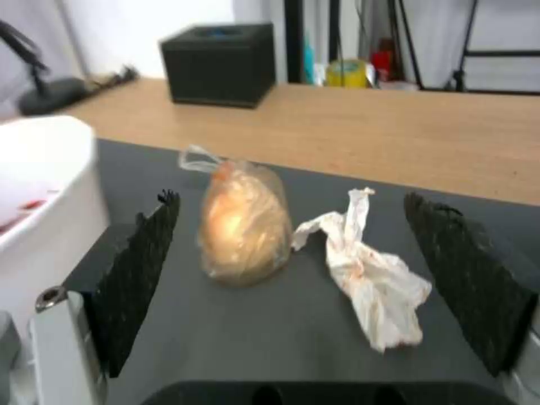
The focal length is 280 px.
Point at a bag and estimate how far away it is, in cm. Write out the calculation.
Position in the image: (246, 229)
Edges: (200, 219), (285, 199)
Size in the image = √((285 - 200)² + (219 - 199)²) = 87 px
Actual size ≈ 8.1 cm
Depth = focal length × actual size / size in the image = 280 × 8.1 / 87 = 26.1 cm
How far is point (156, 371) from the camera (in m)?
0.214
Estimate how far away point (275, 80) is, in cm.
61.4
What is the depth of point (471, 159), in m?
0.359
